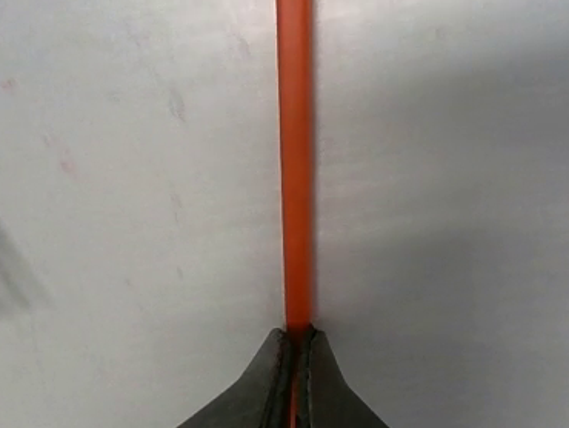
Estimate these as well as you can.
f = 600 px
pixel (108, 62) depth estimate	14 cm
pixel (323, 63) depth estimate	13 cm
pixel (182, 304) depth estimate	15 cm
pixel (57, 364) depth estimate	16 cm
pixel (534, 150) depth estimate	13 cm
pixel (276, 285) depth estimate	15 cm
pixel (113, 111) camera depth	14 cm
